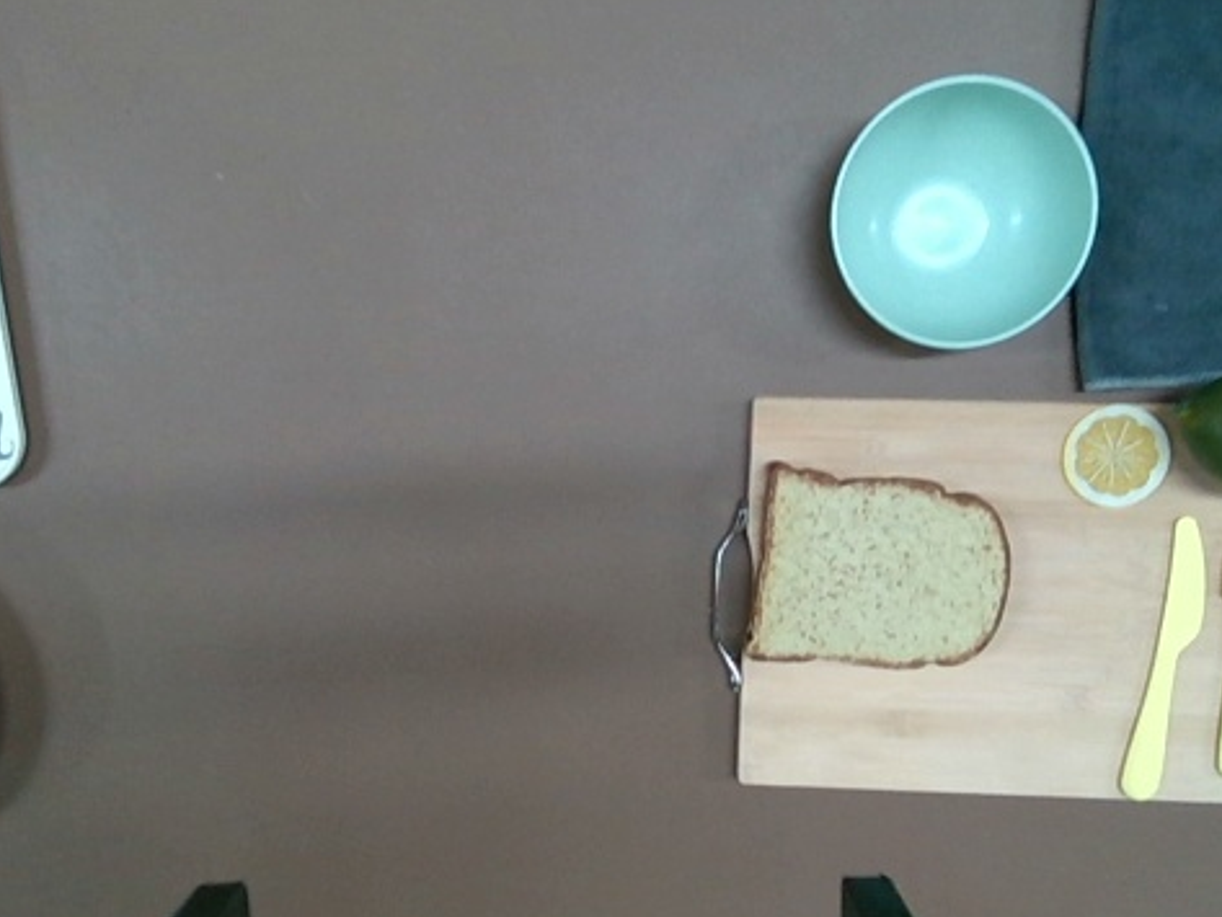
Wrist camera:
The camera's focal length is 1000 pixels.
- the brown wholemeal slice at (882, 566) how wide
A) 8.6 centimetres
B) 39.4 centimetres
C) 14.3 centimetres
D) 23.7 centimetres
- C)
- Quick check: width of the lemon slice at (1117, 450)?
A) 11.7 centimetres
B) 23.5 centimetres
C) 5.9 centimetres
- C)
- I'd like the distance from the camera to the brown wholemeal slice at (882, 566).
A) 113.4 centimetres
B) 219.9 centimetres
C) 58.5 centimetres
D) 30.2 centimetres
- C)
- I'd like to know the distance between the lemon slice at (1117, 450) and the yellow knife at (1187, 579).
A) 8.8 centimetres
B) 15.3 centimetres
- A)
